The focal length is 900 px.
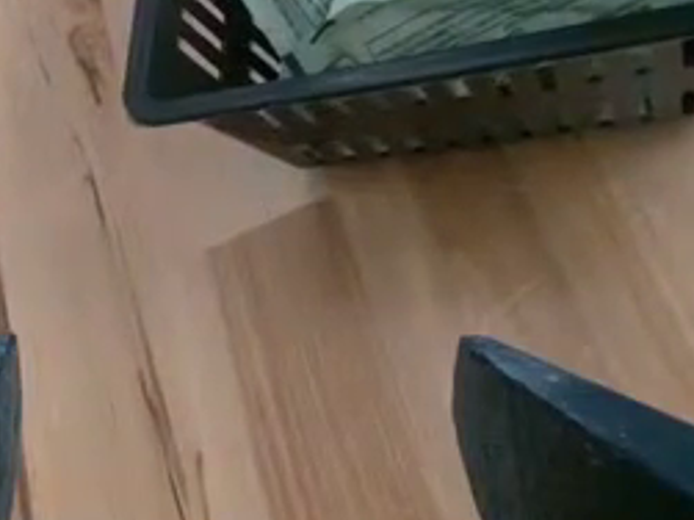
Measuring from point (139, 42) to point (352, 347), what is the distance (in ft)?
0.246

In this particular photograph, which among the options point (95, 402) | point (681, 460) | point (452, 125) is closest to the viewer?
point (681, 460)

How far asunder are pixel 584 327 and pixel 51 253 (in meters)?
0.126

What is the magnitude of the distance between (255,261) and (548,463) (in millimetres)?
121

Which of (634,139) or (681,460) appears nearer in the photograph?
(681,460)

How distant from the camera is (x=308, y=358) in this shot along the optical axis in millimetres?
192

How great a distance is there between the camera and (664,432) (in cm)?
8.7

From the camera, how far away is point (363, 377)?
0.615 feet

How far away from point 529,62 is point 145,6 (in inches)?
2.85

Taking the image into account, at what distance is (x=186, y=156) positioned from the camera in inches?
8.64

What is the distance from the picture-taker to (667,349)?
0.173 metres

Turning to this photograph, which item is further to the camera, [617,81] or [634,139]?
[634,139]

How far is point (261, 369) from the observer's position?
19.4 cm

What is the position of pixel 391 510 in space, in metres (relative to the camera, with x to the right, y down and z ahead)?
(0.007, 0.047, 0.177)

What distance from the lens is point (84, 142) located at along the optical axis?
0.232 meters

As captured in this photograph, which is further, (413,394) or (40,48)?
(40,48)

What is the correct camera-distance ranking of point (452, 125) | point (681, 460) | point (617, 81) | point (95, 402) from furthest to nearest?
point (95, 402)
point (452, 125)
point (617, 81)
point (681, 460)

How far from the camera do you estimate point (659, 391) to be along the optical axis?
171 mm

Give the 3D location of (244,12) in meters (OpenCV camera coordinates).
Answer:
(-0.022, -0.053, 0.191)

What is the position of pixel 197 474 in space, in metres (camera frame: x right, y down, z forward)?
(-0.032, 0.045, 0.190)

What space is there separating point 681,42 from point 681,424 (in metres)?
0.068

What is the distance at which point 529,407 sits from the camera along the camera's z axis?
3.70 inches
